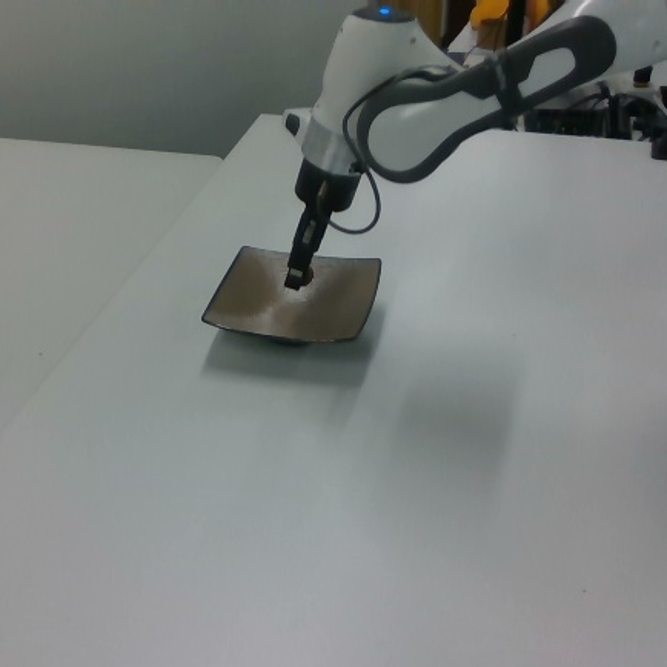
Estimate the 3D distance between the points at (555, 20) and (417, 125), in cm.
15.6
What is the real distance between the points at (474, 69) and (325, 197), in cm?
26.4
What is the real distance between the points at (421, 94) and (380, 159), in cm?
7.6
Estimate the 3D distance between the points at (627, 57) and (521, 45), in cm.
9.7
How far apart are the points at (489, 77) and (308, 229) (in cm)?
30.6
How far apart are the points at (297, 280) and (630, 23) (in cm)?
49.2
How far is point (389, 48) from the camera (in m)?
1.013
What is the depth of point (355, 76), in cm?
103.3
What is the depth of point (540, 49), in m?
0.883
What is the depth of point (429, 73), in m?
1.002
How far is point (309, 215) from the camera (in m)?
1.153
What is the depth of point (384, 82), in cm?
103.7
